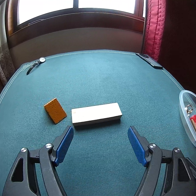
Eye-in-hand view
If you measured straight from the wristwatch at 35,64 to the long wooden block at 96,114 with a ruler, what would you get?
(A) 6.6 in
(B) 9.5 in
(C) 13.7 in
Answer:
(C) 13.7 in
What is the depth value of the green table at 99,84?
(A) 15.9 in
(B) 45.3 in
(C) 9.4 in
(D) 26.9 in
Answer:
(C) 9.4 in
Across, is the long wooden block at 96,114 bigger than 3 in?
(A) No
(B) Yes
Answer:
(A) No
